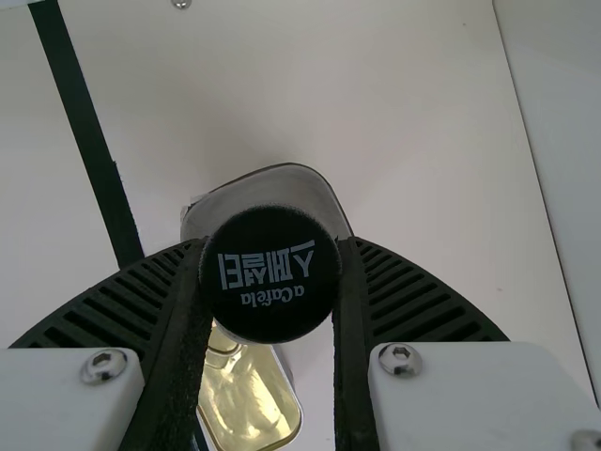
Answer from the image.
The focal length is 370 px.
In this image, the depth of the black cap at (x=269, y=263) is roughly 9.5 cm.
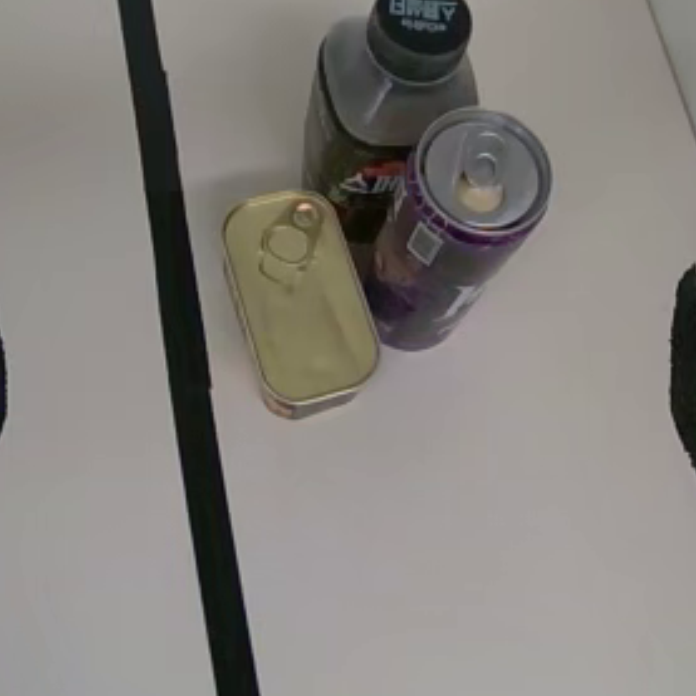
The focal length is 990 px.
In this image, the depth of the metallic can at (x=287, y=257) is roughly 46.4 cm.
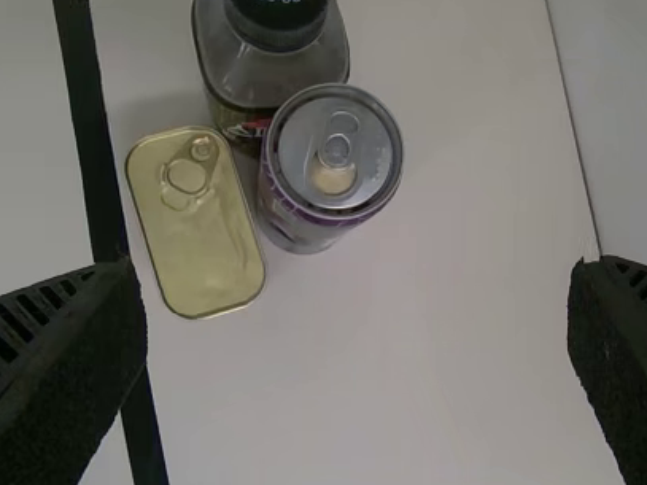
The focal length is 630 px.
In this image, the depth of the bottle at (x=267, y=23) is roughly 23.1 cm.
